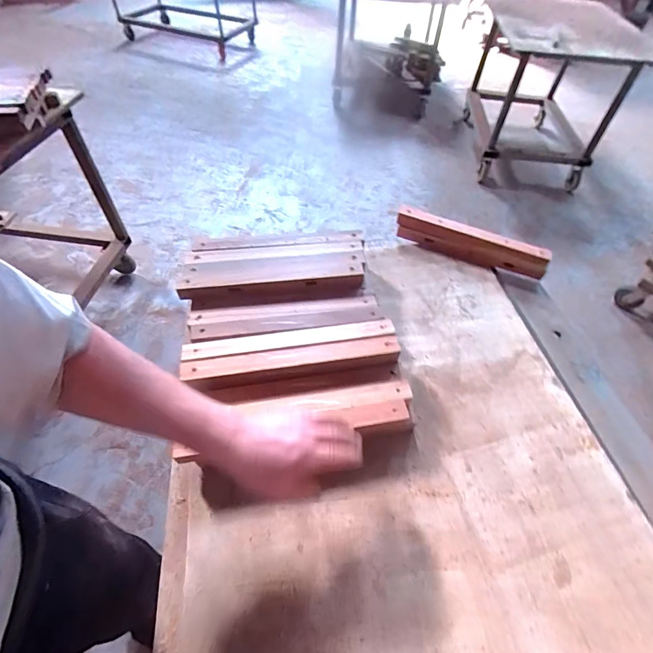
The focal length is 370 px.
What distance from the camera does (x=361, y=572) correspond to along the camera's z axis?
471 mm

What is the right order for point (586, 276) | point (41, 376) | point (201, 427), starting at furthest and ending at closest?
point (586, 276) → point (201, 427) → point (41, 376)

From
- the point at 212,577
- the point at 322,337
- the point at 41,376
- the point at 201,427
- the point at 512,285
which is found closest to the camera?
the point at 41,376

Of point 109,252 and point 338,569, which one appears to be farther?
point 109,252

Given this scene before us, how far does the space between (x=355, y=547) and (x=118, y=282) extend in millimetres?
1625

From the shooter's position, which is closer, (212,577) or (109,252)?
(212,577)

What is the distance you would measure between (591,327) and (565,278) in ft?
1.06

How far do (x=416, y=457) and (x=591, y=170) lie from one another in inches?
96.81

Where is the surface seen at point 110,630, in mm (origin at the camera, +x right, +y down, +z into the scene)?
(-346, 487, 600)

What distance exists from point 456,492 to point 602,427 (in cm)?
27.3

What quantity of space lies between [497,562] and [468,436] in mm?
168

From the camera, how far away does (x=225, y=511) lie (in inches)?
20.02

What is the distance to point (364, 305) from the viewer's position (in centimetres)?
66.0

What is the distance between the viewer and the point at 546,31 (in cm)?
170.6

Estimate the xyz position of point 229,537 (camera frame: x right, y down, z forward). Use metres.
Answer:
(-0.127, 0.275, 0.488)

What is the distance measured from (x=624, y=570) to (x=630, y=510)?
83 mm

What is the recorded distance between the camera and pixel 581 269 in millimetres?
1846

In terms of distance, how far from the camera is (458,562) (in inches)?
18.92

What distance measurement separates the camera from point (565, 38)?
174.5 centimetres

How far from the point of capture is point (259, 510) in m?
0.51

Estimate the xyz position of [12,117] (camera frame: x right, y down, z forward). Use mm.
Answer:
(-793, -526, 943)

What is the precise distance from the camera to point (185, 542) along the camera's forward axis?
1.636 feet

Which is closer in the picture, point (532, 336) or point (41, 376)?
point (41, 376)
